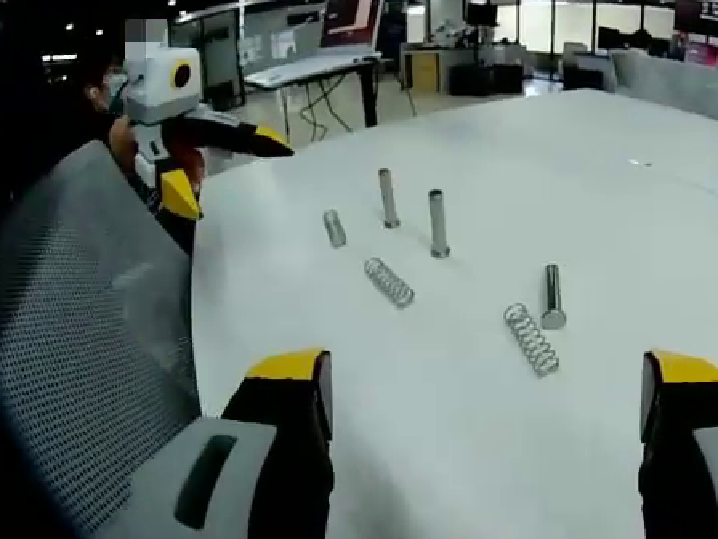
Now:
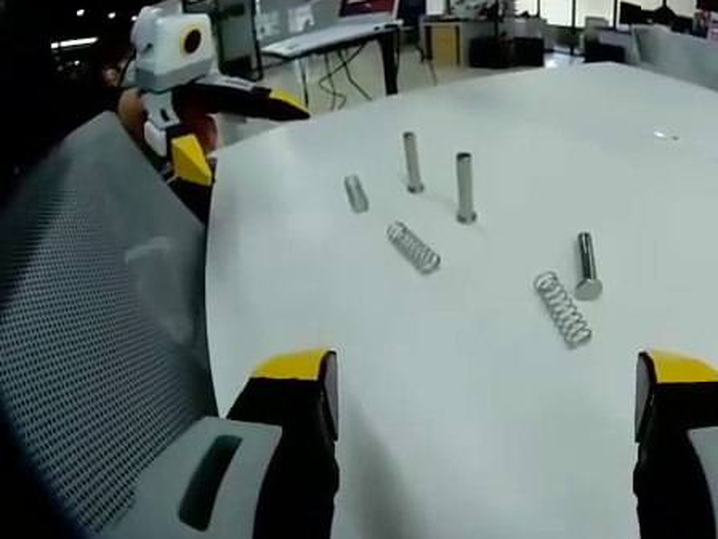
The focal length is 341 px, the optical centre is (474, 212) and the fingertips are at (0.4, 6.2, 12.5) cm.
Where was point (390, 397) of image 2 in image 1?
[369, 424]
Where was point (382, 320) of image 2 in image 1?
[359, 352]
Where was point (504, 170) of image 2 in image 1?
[478, 203]
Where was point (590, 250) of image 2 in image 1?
[557, 281]
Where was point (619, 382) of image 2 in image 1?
[588, 407]
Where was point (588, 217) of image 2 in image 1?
[559, 247]
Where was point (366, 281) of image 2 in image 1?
[344, 315]
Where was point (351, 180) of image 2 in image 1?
[330, 215]
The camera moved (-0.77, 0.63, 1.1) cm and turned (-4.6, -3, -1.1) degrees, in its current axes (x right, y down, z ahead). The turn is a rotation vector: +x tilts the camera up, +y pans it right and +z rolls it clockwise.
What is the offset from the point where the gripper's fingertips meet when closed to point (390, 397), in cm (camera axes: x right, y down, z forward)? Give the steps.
In image 1: (369, 424)
Lens distortion: too large to triangulate
Depth ≈ 15.5 cm
Right of the camera ≈ -4.4 cm
Down from the camera ≈ 9.6 cm
From the fingertips = (right, down, depth) - fingertips = (-4.4, 9.6, 15.5) - (0.4, 6.2, 12.5) = (-4.8, 3.4, 3.0) cm
Would closing now pinch that exact spot? no
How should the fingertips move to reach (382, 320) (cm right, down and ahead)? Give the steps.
In image 1: (359, 352)
Lens distortion: too large to triangulate
Depth ≈ 20.1 cm
Right of the camera ≈ -5.8 cm
Down from the camera ≈ 6.8 cm
From the fingertips = (right, down, depth) - fingertips = (-5.8, 6.8, 20.1) - (0.4, 6.2, 12.5) = (-6.2, 0.6, 7.6) cm
Would closing now pinch that exact spot? no
